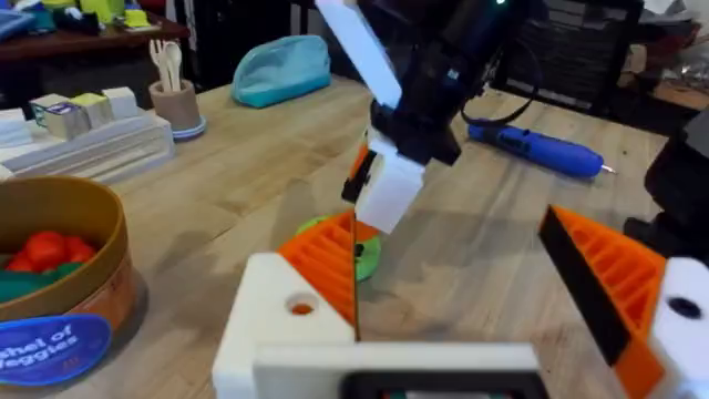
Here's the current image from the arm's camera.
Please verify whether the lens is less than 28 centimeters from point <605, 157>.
no
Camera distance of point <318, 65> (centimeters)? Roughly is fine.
78
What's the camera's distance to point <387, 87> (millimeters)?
290
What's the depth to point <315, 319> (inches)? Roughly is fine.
4
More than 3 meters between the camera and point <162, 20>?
no
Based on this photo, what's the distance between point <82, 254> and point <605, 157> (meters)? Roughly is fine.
0.75
